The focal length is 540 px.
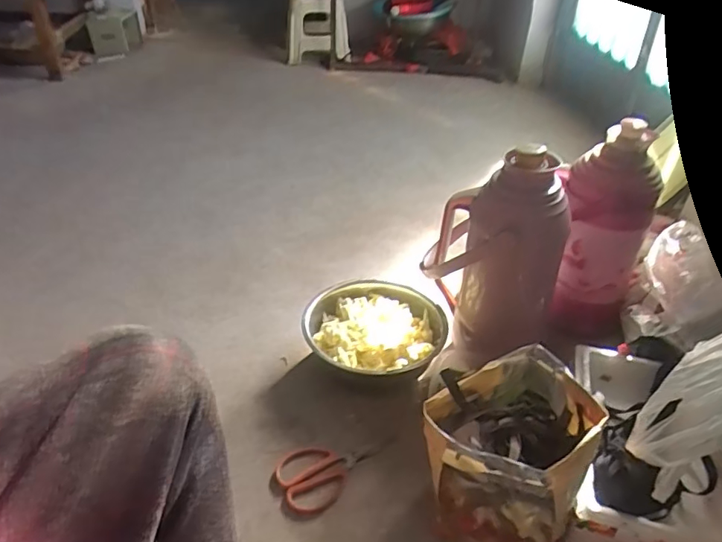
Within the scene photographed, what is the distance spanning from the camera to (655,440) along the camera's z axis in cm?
65.2

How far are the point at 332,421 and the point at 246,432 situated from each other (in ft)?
0.428

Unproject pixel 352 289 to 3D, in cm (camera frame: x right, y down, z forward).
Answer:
(-1.6, 3.3, 99.3)

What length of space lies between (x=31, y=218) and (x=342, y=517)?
96.8cm

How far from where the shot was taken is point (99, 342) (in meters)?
0.371

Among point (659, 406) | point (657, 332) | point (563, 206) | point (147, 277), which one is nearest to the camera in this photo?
point (659, 406)

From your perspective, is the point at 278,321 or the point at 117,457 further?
the point at 278,321

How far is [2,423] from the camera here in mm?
331

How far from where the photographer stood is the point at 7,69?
6.908 ft

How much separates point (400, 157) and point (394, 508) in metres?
1.117

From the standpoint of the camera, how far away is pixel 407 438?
2.659 ft

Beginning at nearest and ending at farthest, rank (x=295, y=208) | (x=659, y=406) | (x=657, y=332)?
(x=659, y=406)
(x=657, y=332)
(x=295, y=208)

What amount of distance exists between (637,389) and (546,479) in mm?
400

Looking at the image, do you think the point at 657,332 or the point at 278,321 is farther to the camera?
the point at 278,321

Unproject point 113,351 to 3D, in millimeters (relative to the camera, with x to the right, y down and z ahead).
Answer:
(-166, 54, 364)

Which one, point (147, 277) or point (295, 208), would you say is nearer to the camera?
point (147, 277)

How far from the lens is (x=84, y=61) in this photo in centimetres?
232.7

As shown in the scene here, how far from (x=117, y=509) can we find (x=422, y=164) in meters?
1.398

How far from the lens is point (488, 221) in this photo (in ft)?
2.564

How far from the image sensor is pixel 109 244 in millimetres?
1155

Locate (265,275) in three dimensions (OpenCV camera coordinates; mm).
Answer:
(-205, 10, 1164)

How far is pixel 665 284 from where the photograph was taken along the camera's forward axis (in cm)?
91.3

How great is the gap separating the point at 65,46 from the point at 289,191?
5.367ft
